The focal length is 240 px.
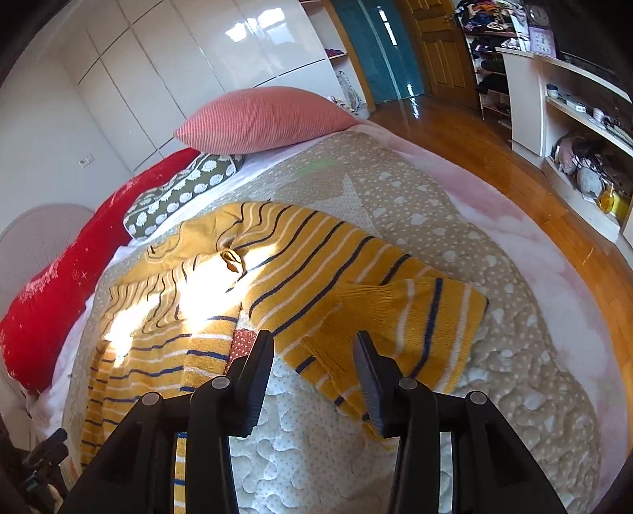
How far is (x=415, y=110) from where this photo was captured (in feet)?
6.132

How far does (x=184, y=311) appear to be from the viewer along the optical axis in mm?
280

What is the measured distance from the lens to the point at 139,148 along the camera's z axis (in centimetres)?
167.7

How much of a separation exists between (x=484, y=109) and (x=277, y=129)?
2.003m

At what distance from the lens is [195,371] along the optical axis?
187 millimetres

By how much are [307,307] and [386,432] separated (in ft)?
0.484

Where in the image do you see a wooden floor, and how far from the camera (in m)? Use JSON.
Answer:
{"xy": [467, 130], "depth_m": 1.315}

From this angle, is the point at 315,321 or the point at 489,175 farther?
the point at 489,175

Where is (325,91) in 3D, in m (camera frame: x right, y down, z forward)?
(0.111, -1.501, 1.598)

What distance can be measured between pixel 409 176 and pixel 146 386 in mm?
412

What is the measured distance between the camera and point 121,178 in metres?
1.704

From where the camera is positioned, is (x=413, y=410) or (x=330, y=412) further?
(x=330, y=412)

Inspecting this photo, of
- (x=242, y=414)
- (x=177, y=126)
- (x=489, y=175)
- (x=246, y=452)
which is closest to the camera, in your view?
(x=242, y=414)

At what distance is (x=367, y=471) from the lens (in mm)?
112

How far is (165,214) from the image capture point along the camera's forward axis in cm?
60.0

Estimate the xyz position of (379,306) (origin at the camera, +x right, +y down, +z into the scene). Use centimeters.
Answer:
(4.7, 2.3, 16.4)

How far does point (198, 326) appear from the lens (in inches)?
9.31

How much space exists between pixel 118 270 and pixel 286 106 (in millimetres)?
624
